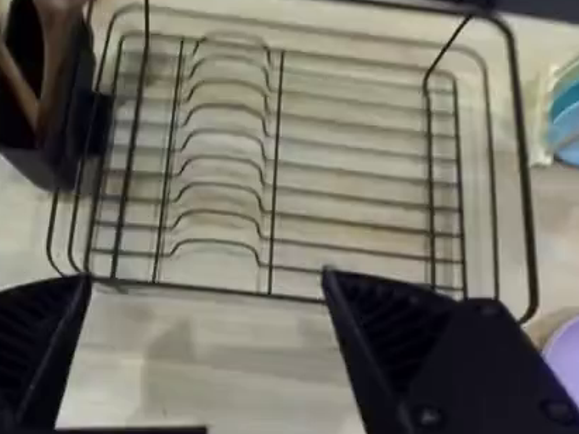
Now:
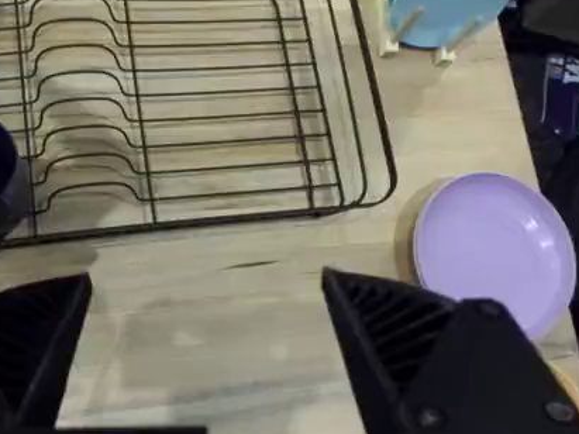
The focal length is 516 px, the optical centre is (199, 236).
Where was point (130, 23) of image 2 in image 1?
[281, 93]
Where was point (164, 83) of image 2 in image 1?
[303, 155]
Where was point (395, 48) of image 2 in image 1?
[547, 161]
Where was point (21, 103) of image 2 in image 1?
[166, 149]
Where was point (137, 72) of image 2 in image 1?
[280, 140]
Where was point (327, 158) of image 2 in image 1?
[455, 260]
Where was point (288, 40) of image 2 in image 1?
[435, 133]
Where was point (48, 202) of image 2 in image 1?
[174, 248]
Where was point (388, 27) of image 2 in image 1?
[543, 138]
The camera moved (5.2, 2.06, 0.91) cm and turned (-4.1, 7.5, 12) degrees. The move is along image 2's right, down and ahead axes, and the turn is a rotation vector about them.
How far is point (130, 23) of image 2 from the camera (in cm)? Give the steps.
Match in image 1: (281, 93)
Lens distortion: small
Without the rotation = (281, 93) rotated by (4.1, -7.5, -12) degrees = (179, 47)
Disparity in x = 179 - 130 = 49 px
Pixels from centre = 179 - 199 = -20 px
Depth = (focal length · move right - pixels from centre · move ahead) / disparity = (516 · 5.2 - (-20) · 0.91) / 49 = (2683.2 - (-18.2)) / 49 = 2701.4 / 49 = 55.1 cm
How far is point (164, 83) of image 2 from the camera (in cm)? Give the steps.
Match in image 1: (303, 155)
Lens distortion: small
Without the rotation = (303, 155) rotated by (4.1, -7.5, -12) degrees = (213, 105)
Disparity in x = 213 - 164 = 49 px
Pixels from centre = 213 - 199 = 14 px
Depth = (focal length · move right - pixels from centre · move ahead) / disparity = (516 · 5.2 - 14 · 0.91) / 49 = (2683.2 - 12.74) / 49 = 2670.46 / 49 = 54.5 cm
